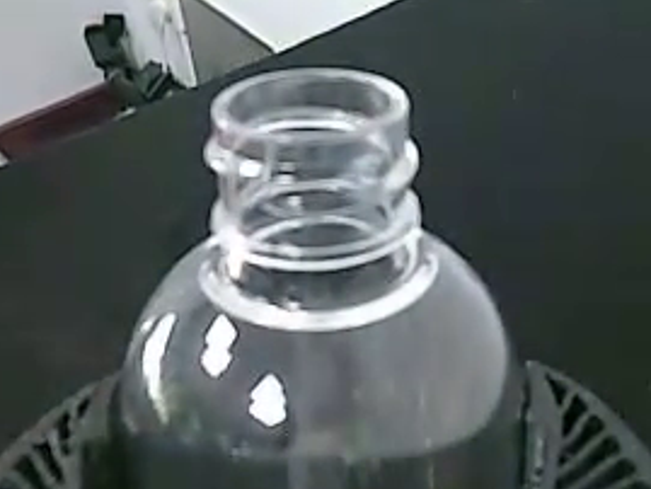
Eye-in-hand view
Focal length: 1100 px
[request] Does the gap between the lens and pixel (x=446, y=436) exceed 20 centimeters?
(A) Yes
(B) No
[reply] (B)
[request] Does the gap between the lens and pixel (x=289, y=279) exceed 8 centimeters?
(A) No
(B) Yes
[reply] (B)
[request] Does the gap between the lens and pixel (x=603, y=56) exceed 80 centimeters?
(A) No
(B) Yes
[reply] (A)
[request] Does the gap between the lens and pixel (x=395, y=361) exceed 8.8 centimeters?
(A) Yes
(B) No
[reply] (A)
